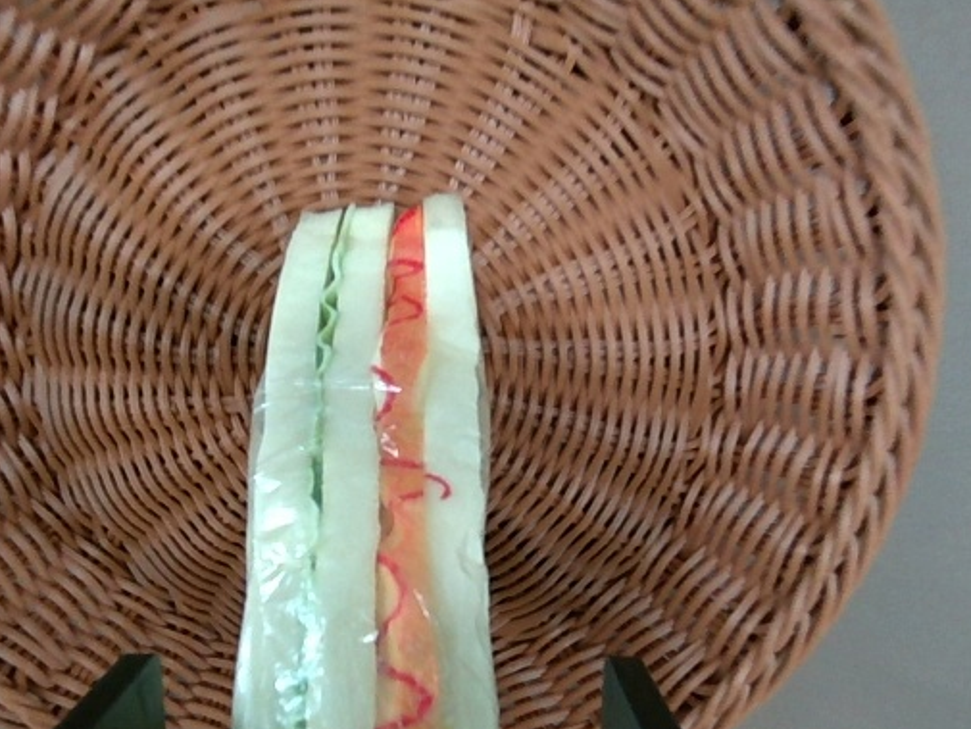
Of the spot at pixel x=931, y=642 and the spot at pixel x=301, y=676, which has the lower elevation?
the spot at pixel x=931, y=642
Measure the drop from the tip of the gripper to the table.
0.092 m
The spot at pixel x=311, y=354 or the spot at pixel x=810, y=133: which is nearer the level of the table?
the spot at pixel x=810, y=133
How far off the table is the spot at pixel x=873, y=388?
0.049 m
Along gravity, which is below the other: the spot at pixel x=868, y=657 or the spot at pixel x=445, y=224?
the spot at pixel x=868, y=657
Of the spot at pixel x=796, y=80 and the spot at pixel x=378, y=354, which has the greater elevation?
the spot at pixel x=378, y=354
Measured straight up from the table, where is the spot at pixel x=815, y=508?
0.042 m
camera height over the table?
0.236 m
